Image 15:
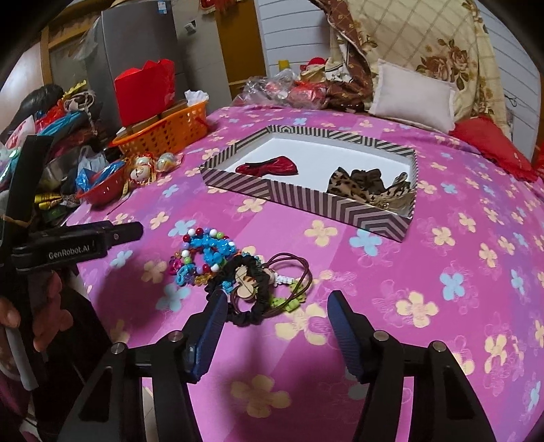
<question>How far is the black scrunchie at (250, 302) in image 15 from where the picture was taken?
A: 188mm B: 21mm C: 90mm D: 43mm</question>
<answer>A</answer>
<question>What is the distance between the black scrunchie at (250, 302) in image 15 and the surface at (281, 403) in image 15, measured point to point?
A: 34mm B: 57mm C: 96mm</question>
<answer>C</answer>
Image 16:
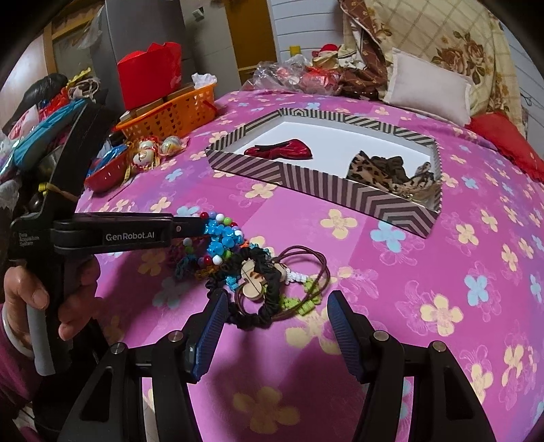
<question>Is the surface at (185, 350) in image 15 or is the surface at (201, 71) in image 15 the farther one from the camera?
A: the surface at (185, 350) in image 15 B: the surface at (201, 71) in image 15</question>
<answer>B</answer>
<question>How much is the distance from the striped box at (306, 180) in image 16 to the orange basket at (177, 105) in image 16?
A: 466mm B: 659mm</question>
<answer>A</answer>
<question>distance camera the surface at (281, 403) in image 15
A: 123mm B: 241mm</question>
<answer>A</answer>
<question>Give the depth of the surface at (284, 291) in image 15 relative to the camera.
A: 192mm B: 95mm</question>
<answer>A</answer>
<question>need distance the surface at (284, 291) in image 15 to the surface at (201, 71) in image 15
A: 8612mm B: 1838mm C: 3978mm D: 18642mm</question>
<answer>B</answer>
